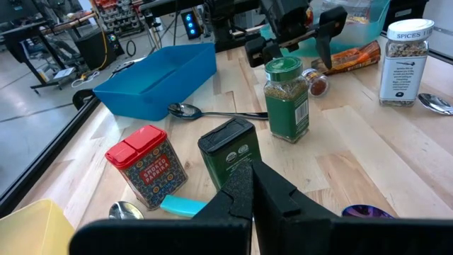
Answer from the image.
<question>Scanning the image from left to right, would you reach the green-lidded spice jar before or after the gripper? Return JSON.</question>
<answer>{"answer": "after"}</answer>
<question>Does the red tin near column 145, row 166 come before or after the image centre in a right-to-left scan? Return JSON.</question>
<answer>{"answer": "after"}</answer>
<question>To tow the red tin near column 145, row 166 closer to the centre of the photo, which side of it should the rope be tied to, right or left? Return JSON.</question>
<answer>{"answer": "right"}</answer>
